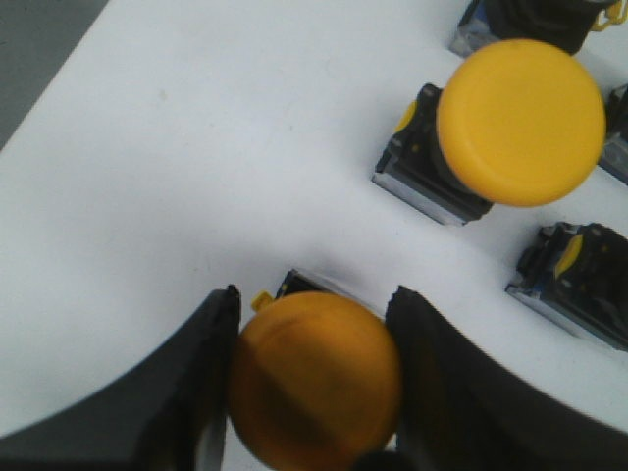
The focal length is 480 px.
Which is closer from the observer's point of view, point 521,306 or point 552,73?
point 552,73

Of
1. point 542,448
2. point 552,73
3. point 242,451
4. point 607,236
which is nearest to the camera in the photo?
point 542,448

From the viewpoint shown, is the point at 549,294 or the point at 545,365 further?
the point at 545,365

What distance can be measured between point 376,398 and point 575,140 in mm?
72

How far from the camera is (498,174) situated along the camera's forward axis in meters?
0.108

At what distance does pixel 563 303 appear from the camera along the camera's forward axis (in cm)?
15.0

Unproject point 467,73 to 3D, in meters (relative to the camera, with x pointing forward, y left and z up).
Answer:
(0.110, -0.035, 0.032)

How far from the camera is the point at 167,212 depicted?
0.176 m

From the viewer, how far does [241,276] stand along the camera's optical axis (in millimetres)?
177

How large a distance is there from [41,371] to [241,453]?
0.249 feet

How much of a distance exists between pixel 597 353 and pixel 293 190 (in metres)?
0.131

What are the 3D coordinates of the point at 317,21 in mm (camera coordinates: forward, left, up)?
(185, -1, 74)

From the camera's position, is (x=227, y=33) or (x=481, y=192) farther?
(x=227, y=33)

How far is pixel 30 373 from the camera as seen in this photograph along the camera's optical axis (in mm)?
169

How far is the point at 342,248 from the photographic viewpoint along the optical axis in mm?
180

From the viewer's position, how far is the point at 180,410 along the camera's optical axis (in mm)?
73

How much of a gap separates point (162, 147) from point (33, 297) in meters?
0.069

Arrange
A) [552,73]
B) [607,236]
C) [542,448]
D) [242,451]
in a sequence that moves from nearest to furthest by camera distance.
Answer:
[542,448] < [552,73] < [607,236] < [242,451]

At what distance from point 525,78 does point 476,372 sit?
66mm

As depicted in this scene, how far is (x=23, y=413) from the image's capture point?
168 mm

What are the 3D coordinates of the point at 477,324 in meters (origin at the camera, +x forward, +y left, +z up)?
(0.182, -0.061, -0.042)

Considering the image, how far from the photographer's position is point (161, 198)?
176 millimetres

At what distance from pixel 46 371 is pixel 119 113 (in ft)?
0.311
